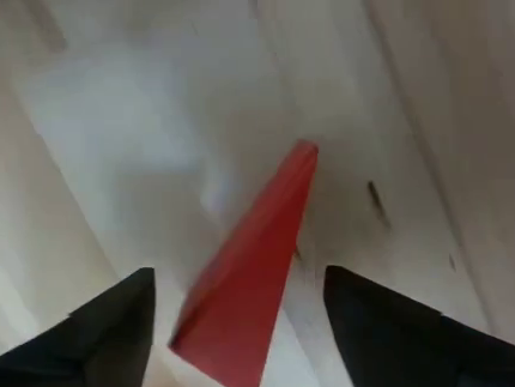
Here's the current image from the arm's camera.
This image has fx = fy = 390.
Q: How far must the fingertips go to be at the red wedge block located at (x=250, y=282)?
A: 21mm, roughly.
